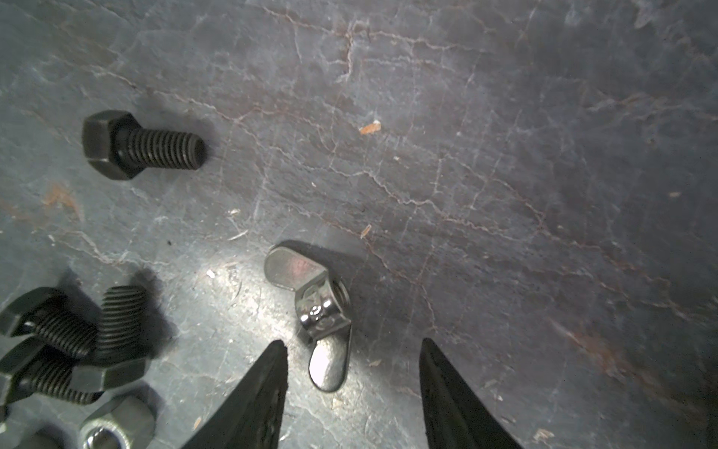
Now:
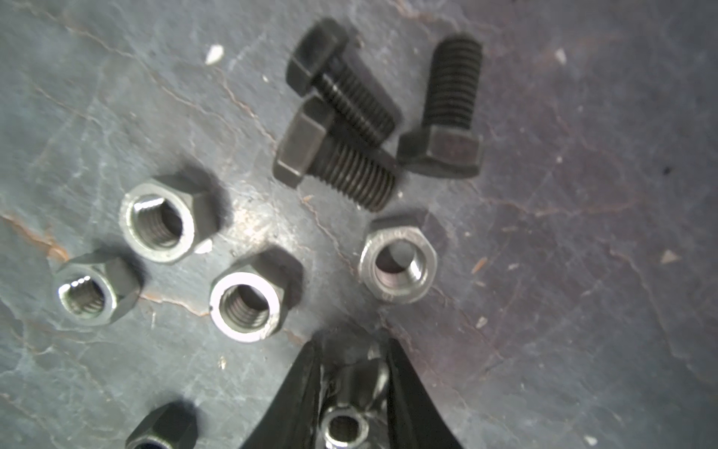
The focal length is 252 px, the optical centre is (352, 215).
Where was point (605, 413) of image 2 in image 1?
out of view
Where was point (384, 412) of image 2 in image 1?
on the gripper
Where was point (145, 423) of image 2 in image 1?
out of view
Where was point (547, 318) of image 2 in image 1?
out of view
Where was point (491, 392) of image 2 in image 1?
out of view
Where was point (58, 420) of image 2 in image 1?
out of view
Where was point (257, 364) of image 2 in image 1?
out of view
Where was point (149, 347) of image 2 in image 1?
out of view
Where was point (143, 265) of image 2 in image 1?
out of view
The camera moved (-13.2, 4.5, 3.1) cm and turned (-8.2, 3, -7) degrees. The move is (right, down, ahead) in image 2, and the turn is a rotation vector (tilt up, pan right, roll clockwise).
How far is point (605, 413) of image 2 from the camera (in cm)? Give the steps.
Match in image 1: out of view, so can't triangulate
Depth by eye ≈ 10.1 cm
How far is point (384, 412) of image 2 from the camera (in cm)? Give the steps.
Match in image 1: it moves with the camera, so can't triangulate
Depth by eye ≈ 6.2 cm
